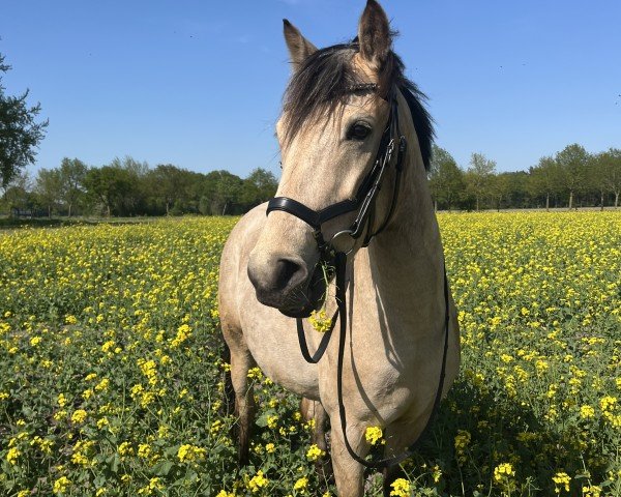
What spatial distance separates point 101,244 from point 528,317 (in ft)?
44.6

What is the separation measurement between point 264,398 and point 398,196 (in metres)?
3.30

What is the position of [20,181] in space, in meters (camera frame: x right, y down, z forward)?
(-40.50, -9.31, 63.38)

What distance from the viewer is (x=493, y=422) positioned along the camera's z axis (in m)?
3.52

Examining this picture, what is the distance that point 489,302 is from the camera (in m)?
7.46

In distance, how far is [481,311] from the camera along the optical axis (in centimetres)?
666

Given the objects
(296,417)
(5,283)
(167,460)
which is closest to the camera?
(167,460)

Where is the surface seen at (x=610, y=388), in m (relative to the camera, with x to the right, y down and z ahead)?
(2.59, 1.21, 3.92)

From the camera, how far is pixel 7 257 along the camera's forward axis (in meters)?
12.2

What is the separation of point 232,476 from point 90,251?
12.8 meters

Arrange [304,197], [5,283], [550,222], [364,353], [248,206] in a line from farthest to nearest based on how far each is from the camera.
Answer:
[248,206], [550,222], [5,283], [364,353], [304,197]

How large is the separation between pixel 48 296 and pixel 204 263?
3.76 metres

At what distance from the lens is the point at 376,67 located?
1.71 meters

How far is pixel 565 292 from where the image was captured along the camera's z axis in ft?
24.3

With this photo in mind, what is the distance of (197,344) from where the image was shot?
5.54 metres

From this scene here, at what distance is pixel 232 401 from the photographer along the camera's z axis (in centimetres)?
438

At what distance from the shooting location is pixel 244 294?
360cm

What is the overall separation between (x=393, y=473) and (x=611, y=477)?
1.21 meters

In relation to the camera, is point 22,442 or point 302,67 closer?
point 302,67

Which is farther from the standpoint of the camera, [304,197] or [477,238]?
[477,238]

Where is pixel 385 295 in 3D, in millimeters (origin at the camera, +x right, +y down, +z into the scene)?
(347, 217, 2098)

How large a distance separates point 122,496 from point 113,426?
601mm

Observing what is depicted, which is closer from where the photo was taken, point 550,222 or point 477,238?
point 477,238
